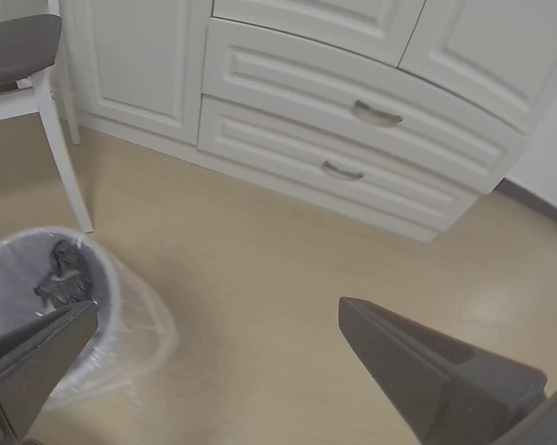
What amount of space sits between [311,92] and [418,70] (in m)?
0.230

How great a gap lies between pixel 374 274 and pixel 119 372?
2.122 ft

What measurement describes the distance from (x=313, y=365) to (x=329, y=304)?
0.485ft

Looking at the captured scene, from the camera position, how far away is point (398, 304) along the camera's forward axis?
2.292ft

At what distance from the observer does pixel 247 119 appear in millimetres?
612

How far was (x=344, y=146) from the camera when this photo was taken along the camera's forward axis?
63.2cm

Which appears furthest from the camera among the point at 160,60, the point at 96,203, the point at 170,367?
the point at 96,203

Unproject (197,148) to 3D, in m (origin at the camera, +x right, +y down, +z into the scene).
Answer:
(-0.232, -0.214, 0.722)

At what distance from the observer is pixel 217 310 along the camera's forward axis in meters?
0.548

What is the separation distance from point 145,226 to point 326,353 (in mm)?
512

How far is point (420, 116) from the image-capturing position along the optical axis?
0.530 meters

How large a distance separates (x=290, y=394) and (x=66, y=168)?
2.001ft

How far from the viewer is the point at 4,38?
21.7 centimetres

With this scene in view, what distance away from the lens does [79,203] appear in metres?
0.451

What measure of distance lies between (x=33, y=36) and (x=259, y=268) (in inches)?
26.45

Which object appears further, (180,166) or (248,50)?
(180,166)

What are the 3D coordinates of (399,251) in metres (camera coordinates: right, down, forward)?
(0.371, 0.094, 0.813)

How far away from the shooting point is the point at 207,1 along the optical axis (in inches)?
15.87

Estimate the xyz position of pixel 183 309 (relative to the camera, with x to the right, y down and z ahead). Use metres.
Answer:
(-0.188, 0.187, 0.523)

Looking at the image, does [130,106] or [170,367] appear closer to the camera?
[170,367]

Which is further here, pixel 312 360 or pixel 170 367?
pixel 312 360

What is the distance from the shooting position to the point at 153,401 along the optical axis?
40.5cm

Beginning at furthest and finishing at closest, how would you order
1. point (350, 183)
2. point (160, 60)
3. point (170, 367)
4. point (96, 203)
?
1. point (350, 183)
2. point (96, 203)
3. point (160, 60)
4. point (170, 367)
